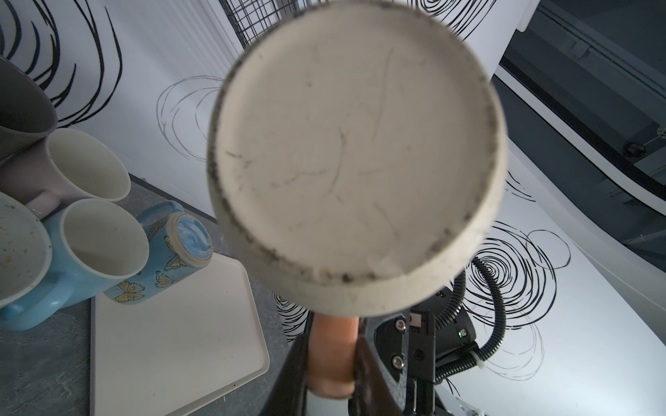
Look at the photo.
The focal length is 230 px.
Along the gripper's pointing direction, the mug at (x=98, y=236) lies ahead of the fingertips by 6.3 in.
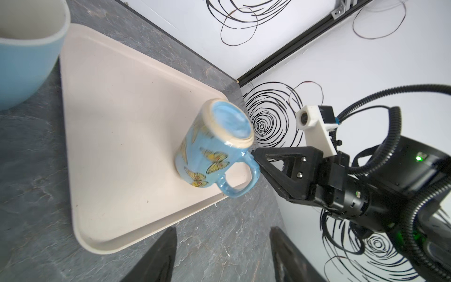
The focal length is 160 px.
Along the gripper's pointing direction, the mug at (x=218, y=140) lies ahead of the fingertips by 4.2 in.
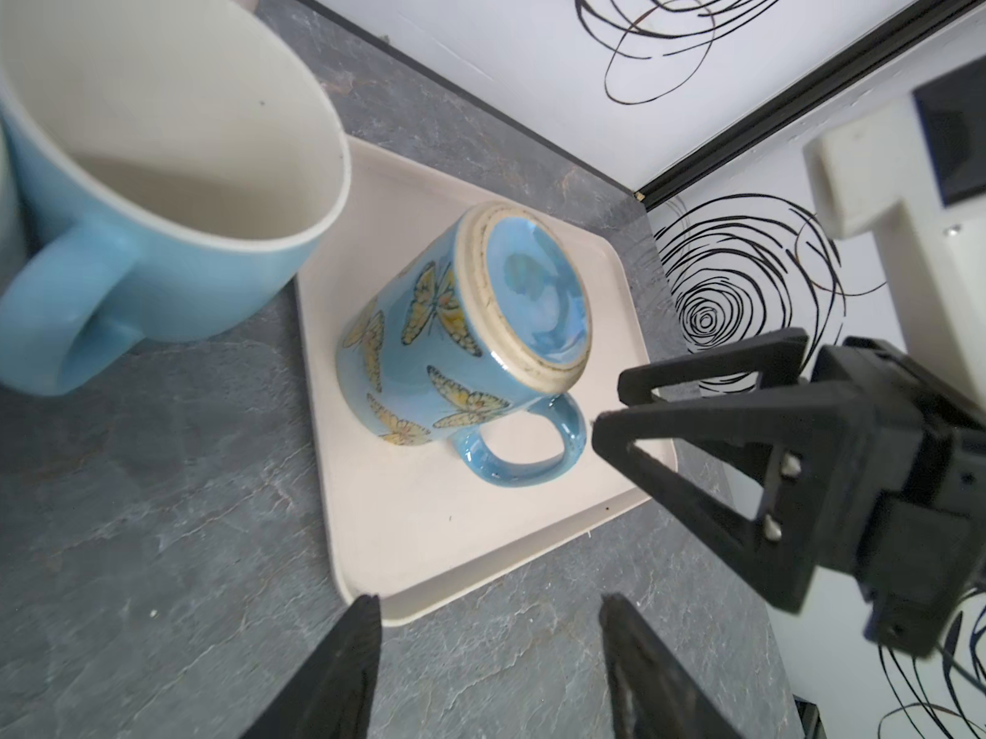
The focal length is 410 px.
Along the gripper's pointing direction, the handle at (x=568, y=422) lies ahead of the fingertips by 4.3 in.
